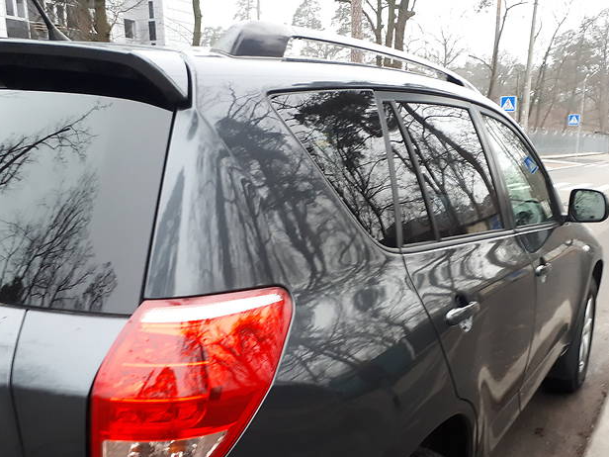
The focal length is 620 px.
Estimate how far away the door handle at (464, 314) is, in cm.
163.8
